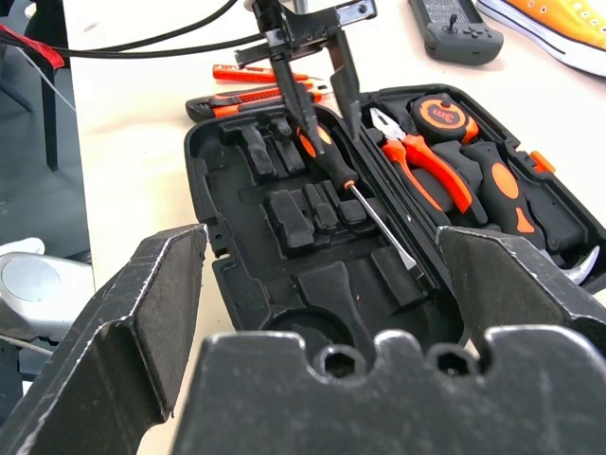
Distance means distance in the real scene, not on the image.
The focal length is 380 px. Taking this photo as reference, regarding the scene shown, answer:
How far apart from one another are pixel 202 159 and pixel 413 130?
0.19m

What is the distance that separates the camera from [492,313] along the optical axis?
7.6cm

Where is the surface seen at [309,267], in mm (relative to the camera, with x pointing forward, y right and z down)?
(265, 7, 28)

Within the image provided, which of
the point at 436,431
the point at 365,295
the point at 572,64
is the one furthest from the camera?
the point at 572,64

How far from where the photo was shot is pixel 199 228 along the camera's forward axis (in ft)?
0.33

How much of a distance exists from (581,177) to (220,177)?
1.164 feet

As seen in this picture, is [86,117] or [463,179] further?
[86,117]

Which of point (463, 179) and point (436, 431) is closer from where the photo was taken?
point (436, 431)

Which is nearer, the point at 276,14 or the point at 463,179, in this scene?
the point at 276,14

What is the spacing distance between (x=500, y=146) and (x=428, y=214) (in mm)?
124

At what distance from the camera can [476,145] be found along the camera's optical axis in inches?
13.33

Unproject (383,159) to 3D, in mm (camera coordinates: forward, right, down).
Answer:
(312, 71, -56)

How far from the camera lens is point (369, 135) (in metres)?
0.34

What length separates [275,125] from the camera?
33.6 cm

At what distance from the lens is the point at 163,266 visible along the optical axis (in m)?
0.07

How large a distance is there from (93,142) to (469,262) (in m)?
0.35

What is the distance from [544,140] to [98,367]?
0.47 meters

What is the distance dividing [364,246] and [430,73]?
0.30 meters

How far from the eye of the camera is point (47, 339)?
1.258 ft

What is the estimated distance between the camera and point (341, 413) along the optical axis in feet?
0.14

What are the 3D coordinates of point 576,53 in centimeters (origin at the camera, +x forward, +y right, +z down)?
(49.7, 37.1, -23.2)

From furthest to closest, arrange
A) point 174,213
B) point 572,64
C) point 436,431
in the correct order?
point 572,64
point 174,213
point 436,431

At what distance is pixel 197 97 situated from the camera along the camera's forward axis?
393 mm
